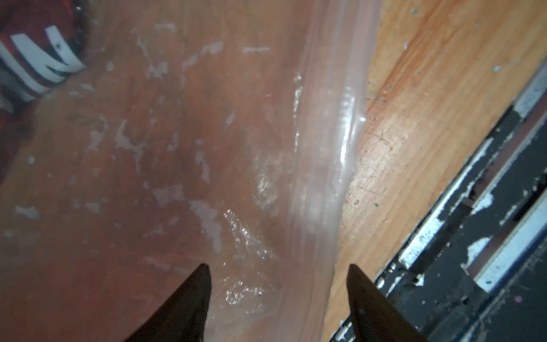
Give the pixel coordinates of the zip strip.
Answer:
(325, 148)

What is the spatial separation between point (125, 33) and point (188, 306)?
16.0 cm

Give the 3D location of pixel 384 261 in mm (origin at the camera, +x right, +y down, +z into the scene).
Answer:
(72, 59, 127)

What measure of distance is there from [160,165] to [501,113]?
22.0 cm

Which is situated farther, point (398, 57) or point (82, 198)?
point (82, 198)

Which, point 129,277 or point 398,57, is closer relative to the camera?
point 398,57

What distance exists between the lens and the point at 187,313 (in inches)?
2.59

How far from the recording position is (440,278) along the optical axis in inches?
4.94

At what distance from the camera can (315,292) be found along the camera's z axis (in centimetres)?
13.1

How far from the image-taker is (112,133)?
0.134 meters

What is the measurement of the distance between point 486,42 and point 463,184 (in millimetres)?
81

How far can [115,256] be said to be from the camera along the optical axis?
0.140m

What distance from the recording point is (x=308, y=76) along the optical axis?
0.401ft

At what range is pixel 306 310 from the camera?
0.133 m

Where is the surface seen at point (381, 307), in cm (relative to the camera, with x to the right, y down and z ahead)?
(3.4, 4.3, 6.2)

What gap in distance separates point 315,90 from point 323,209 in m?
0.072

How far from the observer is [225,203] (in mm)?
131
